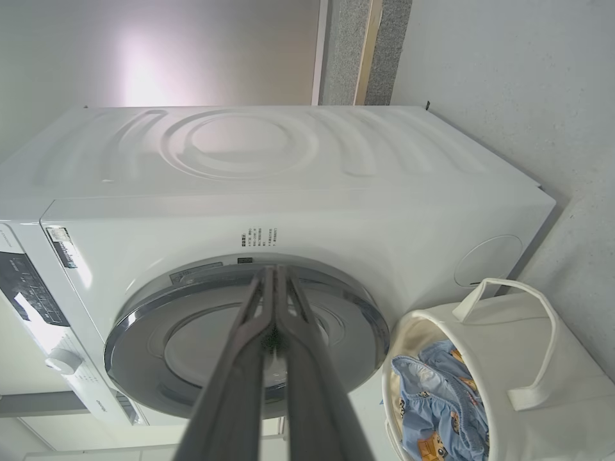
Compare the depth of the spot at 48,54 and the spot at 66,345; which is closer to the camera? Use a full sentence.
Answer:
Depth-wise, of the spot at 48,54 and the spot at 66,345, the nearer is the spot at 66,345.
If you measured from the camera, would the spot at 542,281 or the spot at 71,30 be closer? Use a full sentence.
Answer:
Of the two, the spot at 542,281 and the spot at 71,30, the one nearest the camera is the spot at 542,281.
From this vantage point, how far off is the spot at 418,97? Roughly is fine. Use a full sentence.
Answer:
The spot at 418,97 sits 86cm from the camera.
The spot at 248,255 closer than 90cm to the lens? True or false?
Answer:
true
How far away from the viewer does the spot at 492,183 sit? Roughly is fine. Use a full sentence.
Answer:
Seen from the camera, the spot at 492,183 lies at a depth of 50cm.
